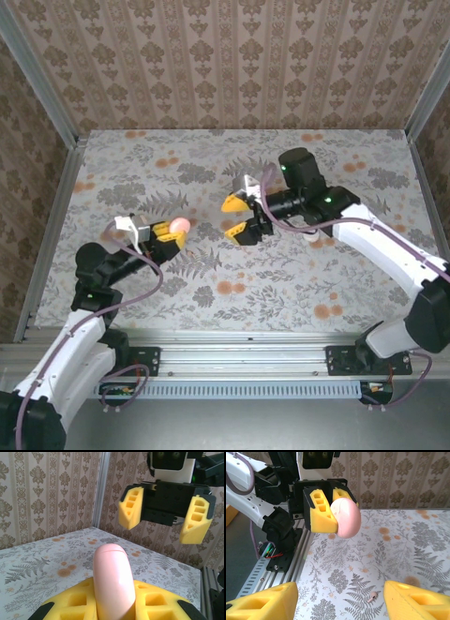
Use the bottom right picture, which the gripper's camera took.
[request] left/right distance from the fingertips to the closed charging case located at column 346, row 518
In m, please. Answer in JSON. Count right as positive.
[reply] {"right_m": 0.008}
[request] What advance is still needed to bring the fingertips level with the closed charging case located at column 346, row 518? In m, please. Answer in JSON.
[reply] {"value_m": 0.073}
